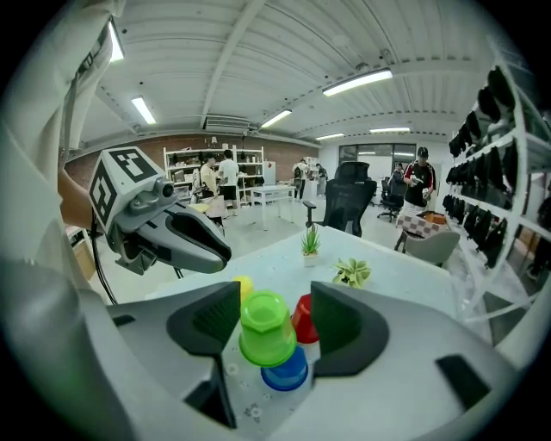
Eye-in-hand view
Operator: What's the z-distance of the red cup at <305, 319> from the camera? Give it in m. Reply in plain English.
Robot: Along the camera's viewing axis, the red cup at <305, 319> is 0.17 m out.
Operator: What's the z-distance of the spot at pixel <250, 133> from the camera? Give it in m. Reply in plain English.
Robot: Along the camera's viewing axis, the spot at pixel <250, 133> is 3.86 m out.
Operator: What's the z-distance of the spot at pixel <196, 157> from the camera? Give it in m. Reply in plain English.
Robot: Along the camera's viewing axis, the spot at pixel <196, 157> is 3.16 m out.
Operator: What's the z-distance of the spot at pixel <294, 112> from the camera? Give it in m. Reply in plain English.
Robot: Along the camera's viewing axis, the spot at pixel <294, 112> is 3.03 m out.
Operator: What's the z-distance of the spot at pixel <294, 196> from the camera? Give it in m. Reply in plain English.
Robot: Along the camera's viewing axis, the spot at pixel <294, 196> is 2.66 m out.
Operator: What's the z-distance of the spot at pixel <335, 250> from the camera? Give it in m. Reply in plain English.
Robot: Along the camera's viewing axis, the spot at pixel <335, 250> is 0.46 m out.
